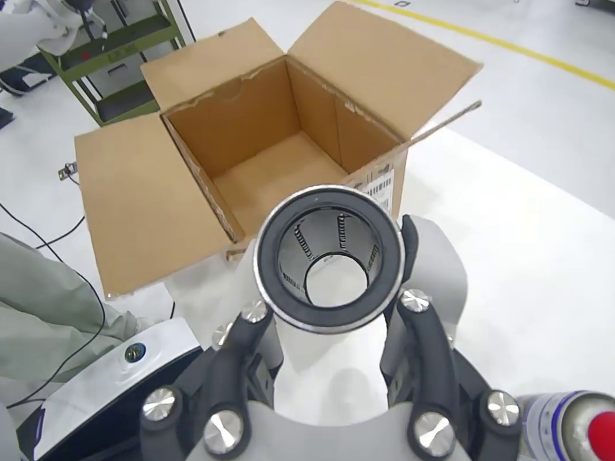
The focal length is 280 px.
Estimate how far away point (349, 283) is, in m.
0.425
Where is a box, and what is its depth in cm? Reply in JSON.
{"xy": [253, 123], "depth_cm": 51.9}
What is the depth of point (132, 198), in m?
0.320
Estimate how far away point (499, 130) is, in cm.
143.4
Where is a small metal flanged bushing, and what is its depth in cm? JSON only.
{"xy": [317, 223], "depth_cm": 11.3}
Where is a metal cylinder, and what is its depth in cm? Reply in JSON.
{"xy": [555, 443], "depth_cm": 18.4}
